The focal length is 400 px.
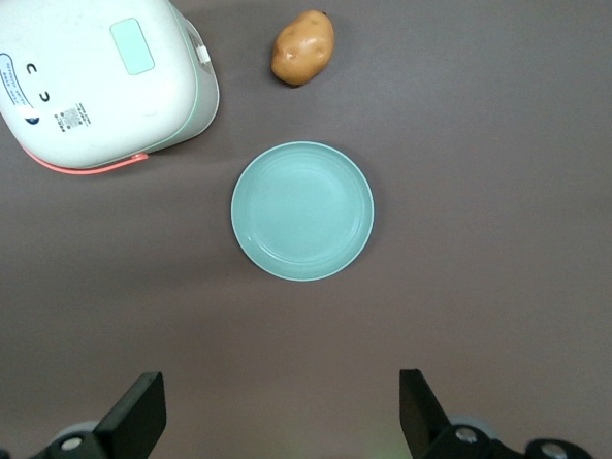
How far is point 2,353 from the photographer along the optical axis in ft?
2.080

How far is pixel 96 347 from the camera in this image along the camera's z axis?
2.068 ft

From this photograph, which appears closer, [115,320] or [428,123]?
[428,123]

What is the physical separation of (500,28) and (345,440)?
2.193 ft

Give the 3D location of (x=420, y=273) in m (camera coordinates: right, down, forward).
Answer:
(0.173, 0.067, 0.597)

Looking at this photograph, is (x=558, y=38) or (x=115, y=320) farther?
(x=115, y=320)

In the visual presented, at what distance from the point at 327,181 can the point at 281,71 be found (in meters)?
0.157

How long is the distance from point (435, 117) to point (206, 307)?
0.435 meters

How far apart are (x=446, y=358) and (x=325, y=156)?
0.374m

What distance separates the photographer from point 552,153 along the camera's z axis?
55.2 centimetres

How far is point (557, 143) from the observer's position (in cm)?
55.0

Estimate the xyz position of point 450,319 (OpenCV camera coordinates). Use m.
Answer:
(0.225, 0.140, 0.614)

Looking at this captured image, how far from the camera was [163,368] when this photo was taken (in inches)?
25.13

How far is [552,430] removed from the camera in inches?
26.03

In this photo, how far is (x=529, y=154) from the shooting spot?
0.553 meters

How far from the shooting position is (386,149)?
55.5 cm

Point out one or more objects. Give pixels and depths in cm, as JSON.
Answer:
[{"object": "brown potato", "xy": [303, 48], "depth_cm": 47.2}, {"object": "rice cooker", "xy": [95, 70], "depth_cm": 35.7}, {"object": "pale green plate", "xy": [303, 209], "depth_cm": 56.8}, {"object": "pale green rectangular button", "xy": [134, 44], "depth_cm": 35.2}]

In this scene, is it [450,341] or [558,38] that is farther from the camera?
[450,341]
